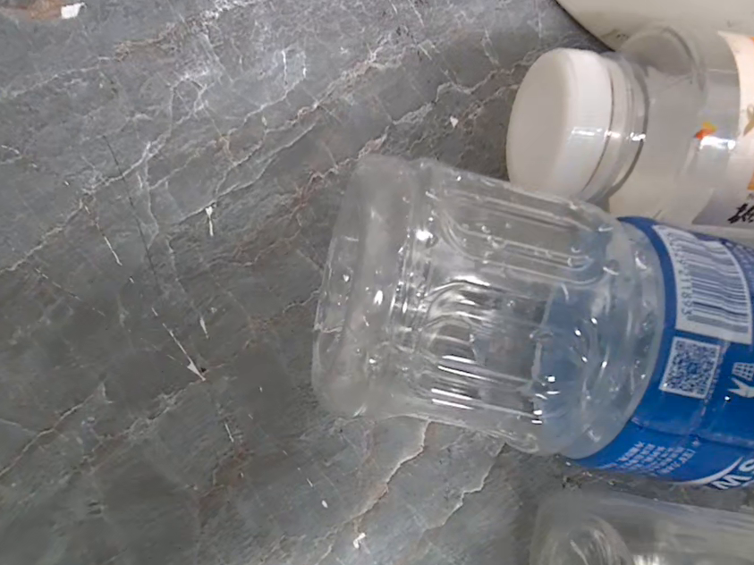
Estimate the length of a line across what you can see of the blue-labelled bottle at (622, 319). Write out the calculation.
Real span ≈ 5.9 cm
Opposite edges: (590, 466), (644, 220)
Span in the image = √((644 - 590)² + (466 - 220)²) = 252 px
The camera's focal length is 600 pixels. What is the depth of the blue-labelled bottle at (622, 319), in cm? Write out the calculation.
Depth = focal length × real span / span in the image = 600 × 5.9 / 252 = 14.0 cm
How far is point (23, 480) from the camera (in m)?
0.17
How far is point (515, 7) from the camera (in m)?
0.21
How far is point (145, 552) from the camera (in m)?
0.17
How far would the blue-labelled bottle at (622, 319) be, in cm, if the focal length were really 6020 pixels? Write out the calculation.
Depth = focal length × real span / span in the image = 6020 × 5.9 / 252 = 140.9 cm
